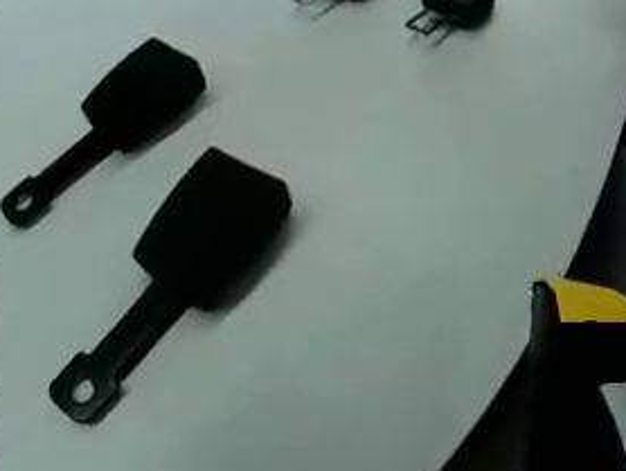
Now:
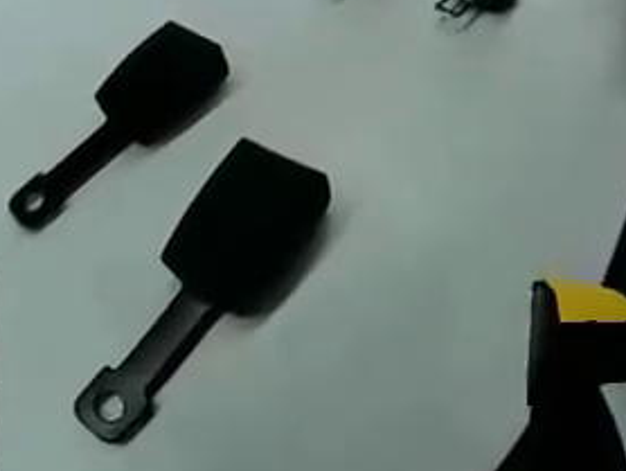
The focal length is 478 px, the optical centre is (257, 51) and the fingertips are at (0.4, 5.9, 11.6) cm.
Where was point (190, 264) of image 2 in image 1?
[159, 262]
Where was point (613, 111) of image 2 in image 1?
[579, 127]
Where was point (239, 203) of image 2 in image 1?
[205, 207]
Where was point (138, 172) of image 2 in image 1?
[120, 177]
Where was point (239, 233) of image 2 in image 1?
[202, 233]
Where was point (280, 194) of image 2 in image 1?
[243, 200]
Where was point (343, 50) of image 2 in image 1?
[315, 66]
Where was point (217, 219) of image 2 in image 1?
[184, 221]
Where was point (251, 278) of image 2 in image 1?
[215, 275]
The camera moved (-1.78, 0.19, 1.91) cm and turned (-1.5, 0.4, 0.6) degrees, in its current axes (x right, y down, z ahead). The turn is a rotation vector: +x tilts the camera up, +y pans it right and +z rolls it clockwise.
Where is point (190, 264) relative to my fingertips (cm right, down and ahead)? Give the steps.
Match in image 1: (159, 262)
Lens distortion: too large to triangulate
Estimated depth: about 19.1 cm
Right of the camera: about -2.9 cm
Down from the camera: about 9.2 cm
From the fingertips = (right, down, depth) - fingertips = (-2.9, 9.2, 19.1) - (0.4, 5.9, 11.6) = (-3.3, 3.3, 7.5) cm
Is that point where the fingertips would close? no
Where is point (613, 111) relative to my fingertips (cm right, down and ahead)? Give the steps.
Match in image 1: (579, 127)
Lens distortion: too large to triangulate
Estimated depth: about 24.2 cm
Right of the camera: about 22.7 cm
Down from the camera: about 3.9 cm
From the fingertips = (right, down, depth) - fingertips = (22.7, 3.9, 24.2) - (0.4, 5.9, 11.6) = (22.3, -2.0, 12.6) cm
Is that point where the fingertips would close? no
